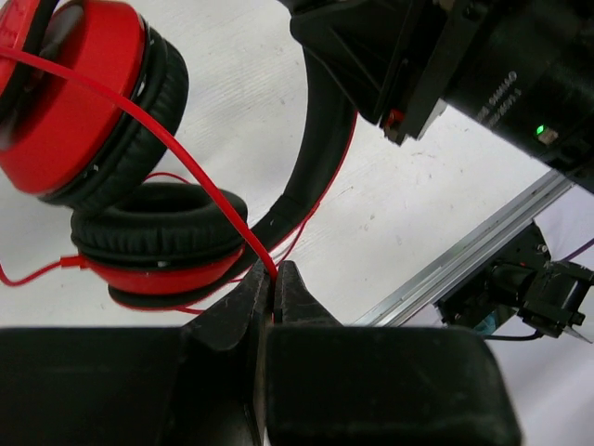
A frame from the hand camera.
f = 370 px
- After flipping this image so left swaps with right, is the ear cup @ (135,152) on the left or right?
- Right
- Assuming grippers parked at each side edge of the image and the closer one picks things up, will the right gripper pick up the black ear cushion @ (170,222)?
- No
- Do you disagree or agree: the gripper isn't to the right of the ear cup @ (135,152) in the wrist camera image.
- Disagree
